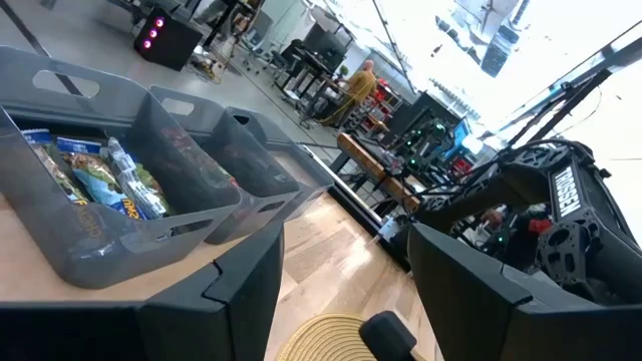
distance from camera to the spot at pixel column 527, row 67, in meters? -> 3.992 meters
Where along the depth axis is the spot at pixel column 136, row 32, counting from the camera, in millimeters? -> 3318 millimeters
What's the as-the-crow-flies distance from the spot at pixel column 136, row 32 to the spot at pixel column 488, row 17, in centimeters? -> 402.3 centimeters
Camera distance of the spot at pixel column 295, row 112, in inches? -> 163.6 inches
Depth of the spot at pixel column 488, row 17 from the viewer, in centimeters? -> 394.8 centimeters
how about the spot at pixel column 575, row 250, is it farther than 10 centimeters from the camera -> yep
